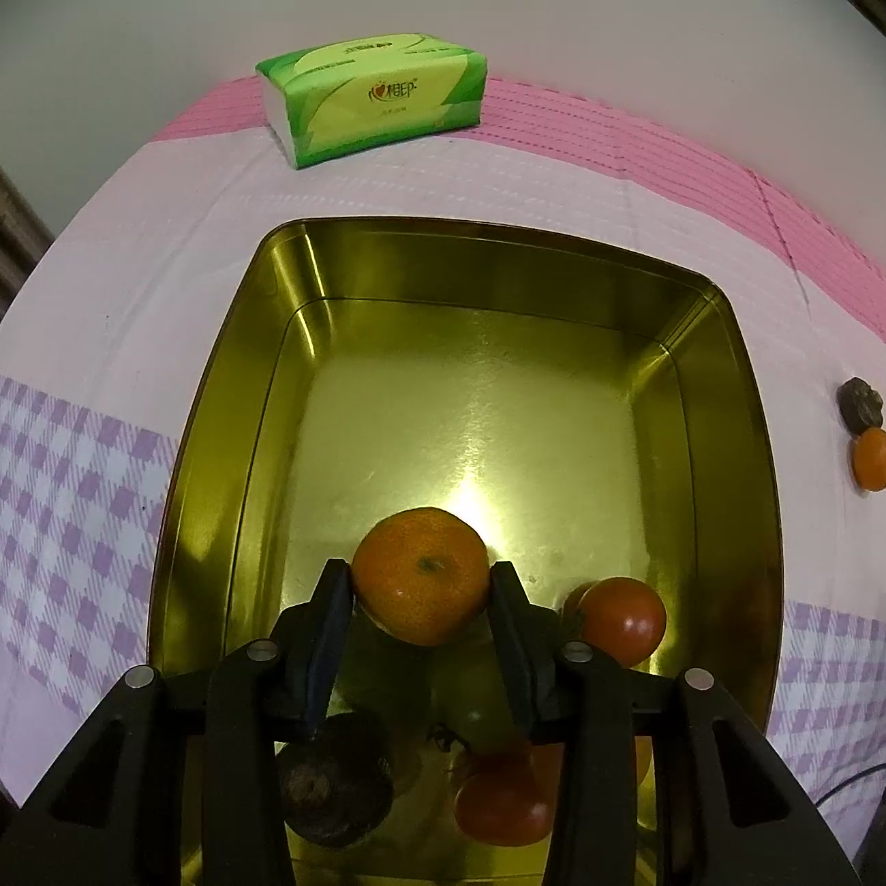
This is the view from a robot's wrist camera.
<question>Is the width of the mandarin at (420, 585) under 2.4in?</question>
<answer>yep</answer>
<question>If the robot picked up the red tomato at (620, 619), which way would it have to carry it in the image to reach the dark round fruit at (334, 784), down or up?</question>
<answer>down</answer>
<question>Given the gold tin at (225, 409), is the red tomato at (620, 619) left or right of it in the image?</question>
<answer>right</answer>
<question>Moving the dark round fruit at (334, 784) horizontally to reach the red tomato at (620, 619): right or left?</question>
<answer>right</answer>
<question>To be placed on the mandarin at (420, 585), does the dark round fruit at (334, 784) have to go down or up in the frame?</question>
<answer>up</answer>
<question>I'm trying to figure out the layout here. Is the red tomato at (620, 619) on the left or the right of the mandarin at (420, 585) in the photo?</question>
<answer>right</answer>
<question>When the gold tin at (225, 409) is moved to the red tomato at (620, 619), is the motion up or down in the image?</question>
<answer>down</answer>
